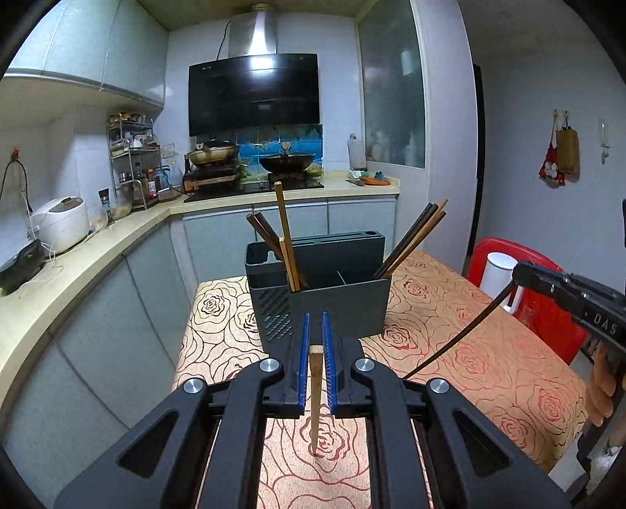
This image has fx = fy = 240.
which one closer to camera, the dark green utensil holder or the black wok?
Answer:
It's the dark green utensil holder.
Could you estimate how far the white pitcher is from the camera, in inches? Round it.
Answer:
The white pitcher sits about 26 inches away.
